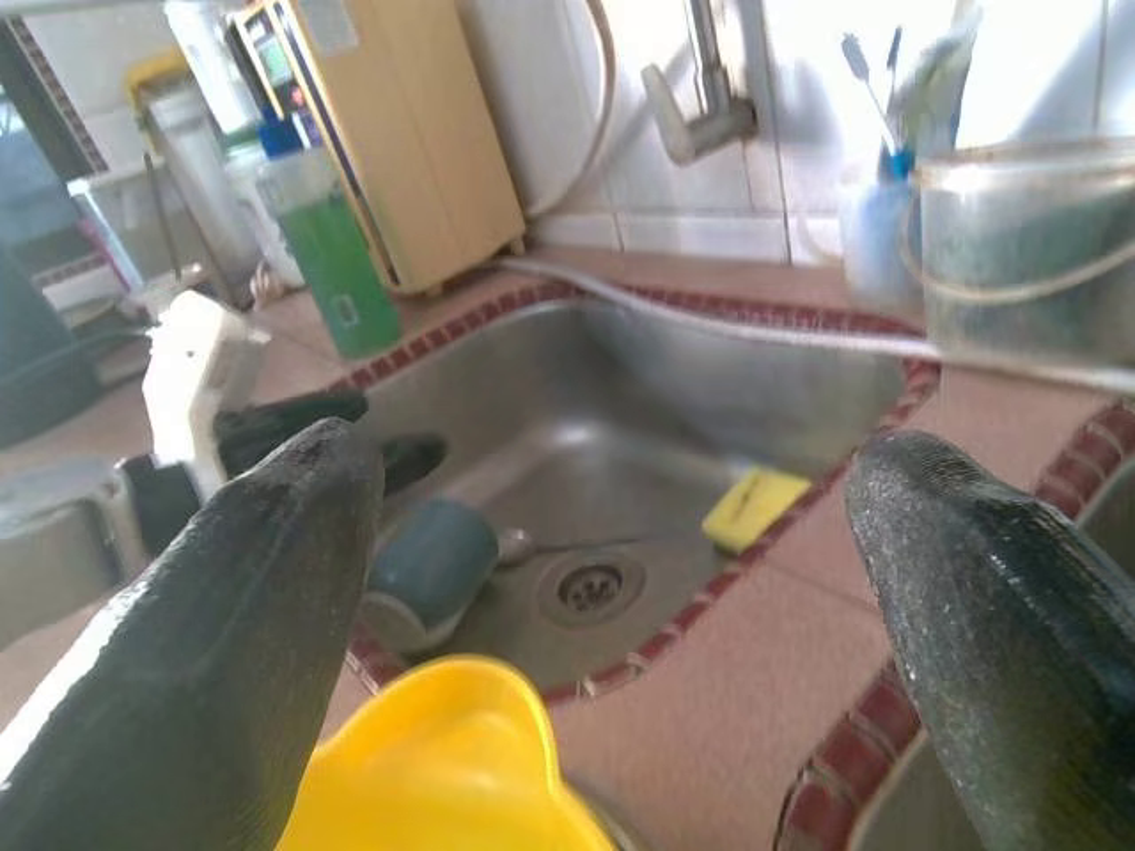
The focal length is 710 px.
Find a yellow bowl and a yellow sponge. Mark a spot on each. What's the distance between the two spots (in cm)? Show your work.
Yellow bowl: at (447, 763), depth ~ 17.2 cm
Yellow sponge: at (767, 491), depth ~ 51.7 cm
Gap across the image ~ 17.7 cm
Depth gap = 51.7 - 17.2 = 34.5 cm
Total distance = sqrt(gap across the image**2 + depth gap**2) = sqrt(17.7**2 + 34.5**2) = 38.8 cm
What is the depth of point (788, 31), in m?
0.462
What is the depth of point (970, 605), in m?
0.071
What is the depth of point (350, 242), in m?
0.598
